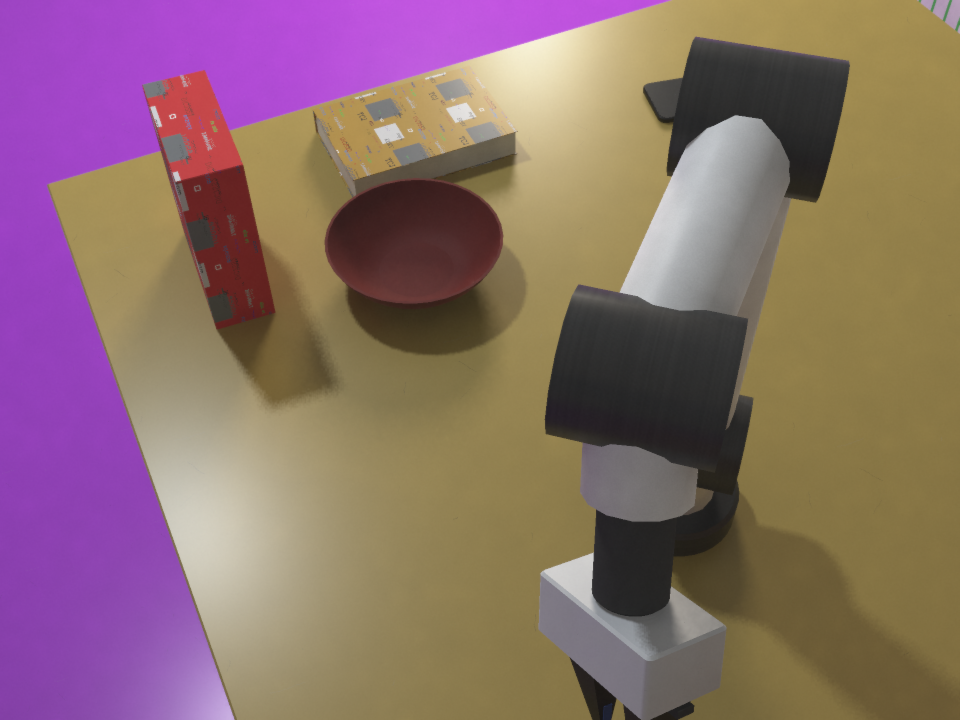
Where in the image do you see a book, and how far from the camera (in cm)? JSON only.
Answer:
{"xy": [415, 130], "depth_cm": 134.3}

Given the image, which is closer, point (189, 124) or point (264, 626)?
point (264, 626)

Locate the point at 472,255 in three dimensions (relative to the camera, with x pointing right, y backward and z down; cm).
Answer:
(-0.8, -124.1, -11.2)

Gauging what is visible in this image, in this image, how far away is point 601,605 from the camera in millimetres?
664

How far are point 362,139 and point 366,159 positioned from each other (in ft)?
0.118

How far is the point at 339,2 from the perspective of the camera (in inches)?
107.21

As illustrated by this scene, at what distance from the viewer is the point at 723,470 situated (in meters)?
0.926

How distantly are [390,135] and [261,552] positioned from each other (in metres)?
0.540

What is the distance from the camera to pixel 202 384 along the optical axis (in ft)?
3.767

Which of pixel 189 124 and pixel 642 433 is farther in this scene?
pixel 189 124

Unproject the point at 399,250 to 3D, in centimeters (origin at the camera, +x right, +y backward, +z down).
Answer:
(-8.8, -126.0, -11.9)

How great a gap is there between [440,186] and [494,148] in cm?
11.8

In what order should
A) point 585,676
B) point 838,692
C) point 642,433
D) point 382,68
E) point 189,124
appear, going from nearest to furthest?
point 642,433 < point 585,676 < point 838,692 < point 189,124 < point 382,68

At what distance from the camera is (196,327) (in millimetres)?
1197

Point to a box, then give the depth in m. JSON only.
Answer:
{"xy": [211, 197], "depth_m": 1.067}

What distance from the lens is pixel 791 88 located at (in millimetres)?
655

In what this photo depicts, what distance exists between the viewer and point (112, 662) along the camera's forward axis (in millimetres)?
1662

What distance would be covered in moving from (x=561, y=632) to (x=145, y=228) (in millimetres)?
799

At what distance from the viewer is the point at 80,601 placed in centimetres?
172.5
